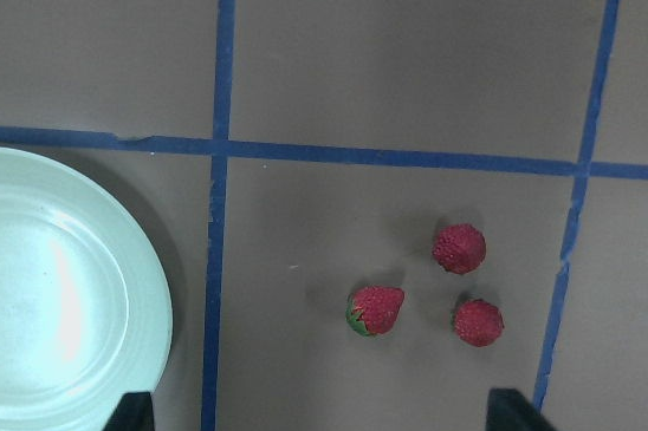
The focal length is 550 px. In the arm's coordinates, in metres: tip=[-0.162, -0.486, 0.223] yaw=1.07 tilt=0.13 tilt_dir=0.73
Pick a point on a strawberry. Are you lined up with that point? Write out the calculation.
Strawberry: pixel (376, 304)
Spot straight below the gripper: (265, 254)
Offset right in the picture: about 0.067 m
Offset up in the picture: about -0.029 m
Picture right, in the arm's axes = (cos(yaw), sin(yaw)) = (cos(1.07), sin(1.07)) = (0.480, 0.877)
Picture up, in the arm's axes = (-sin(yaw), cos(yaw)) = (-0.877, 0.480)
Move = offset right * picture right + offset up * picture up = 0.067 * (0.480, 0.877) + (-0.029) * (-0.877, 0.480) = (0.058, 0.045) m
Target = tip + move = (-0.162, -0.486) + (0.058, 0.045) = (-0.104, -0.441) m
Length of the move = sqrt(0.058^2 + 0.045^2) = 0.073 m
Lined up (within 0.02 m)? 0.073 >= 0.02, so no
